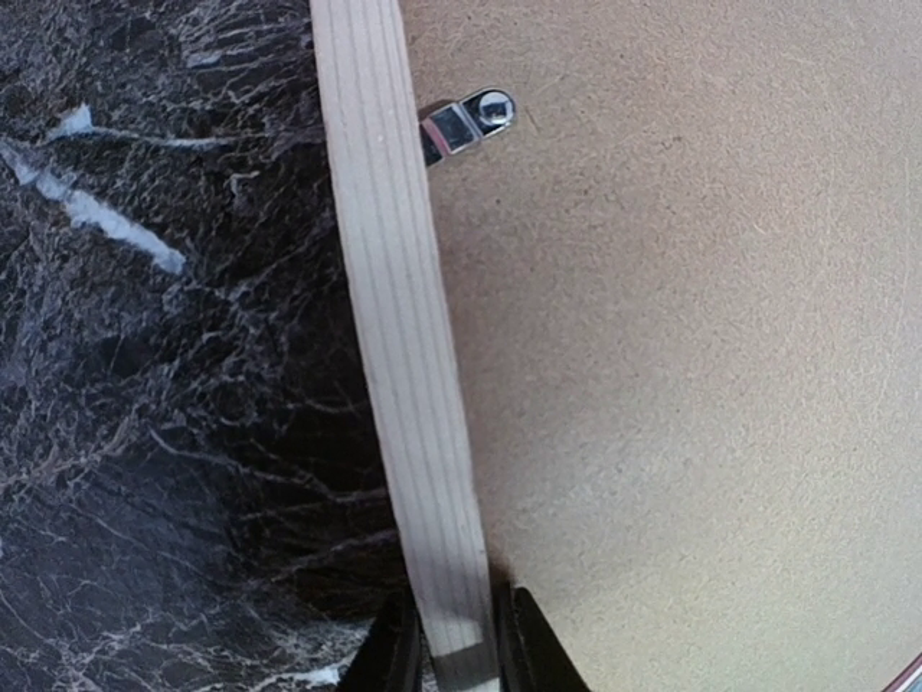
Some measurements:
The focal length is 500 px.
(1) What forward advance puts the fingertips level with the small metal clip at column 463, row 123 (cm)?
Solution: 3.4 cm.
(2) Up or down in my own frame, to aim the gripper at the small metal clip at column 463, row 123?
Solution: Up.
